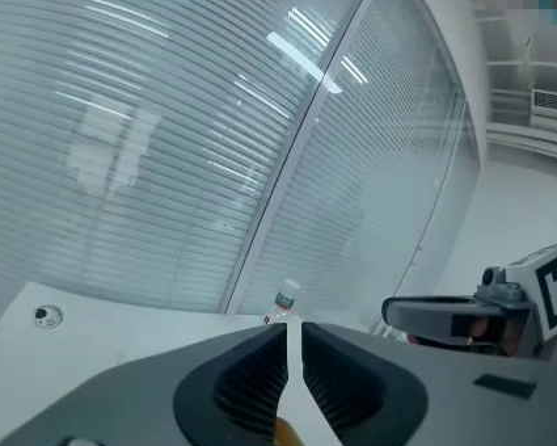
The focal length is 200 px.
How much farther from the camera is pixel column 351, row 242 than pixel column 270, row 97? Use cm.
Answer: 29.8
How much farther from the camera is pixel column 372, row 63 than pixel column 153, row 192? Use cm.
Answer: 15.4
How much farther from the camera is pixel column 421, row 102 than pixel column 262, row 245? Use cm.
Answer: 16.2
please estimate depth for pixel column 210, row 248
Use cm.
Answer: 49.1
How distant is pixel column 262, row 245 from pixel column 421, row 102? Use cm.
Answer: 96.8
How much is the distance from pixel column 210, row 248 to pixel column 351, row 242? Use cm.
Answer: 52.6
